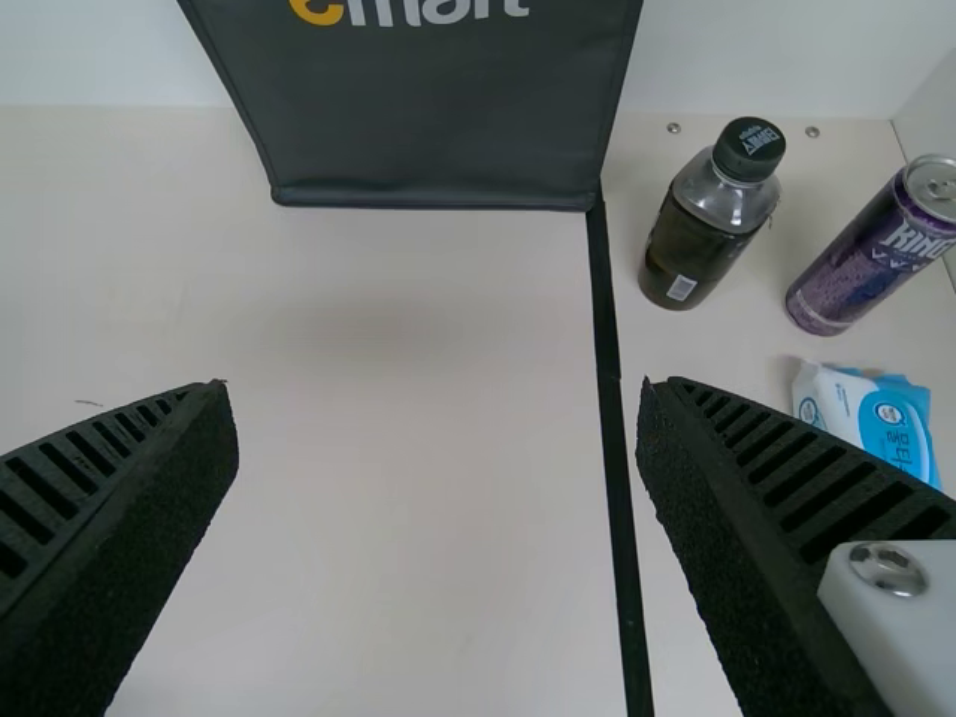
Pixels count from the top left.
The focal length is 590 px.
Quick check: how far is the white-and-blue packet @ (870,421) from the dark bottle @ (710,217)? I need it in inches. 7.5 inches.
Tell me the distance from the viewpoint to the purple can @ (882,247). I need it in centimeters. 39.7 centimeters.
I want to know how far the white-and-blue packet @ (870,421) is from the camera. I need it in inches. 16.6 inches.
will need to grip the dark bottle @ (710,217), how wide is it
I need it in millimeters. 69 millimeters.
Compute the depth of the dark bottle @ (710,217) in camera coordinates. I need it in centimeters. 40.2 centimeters.
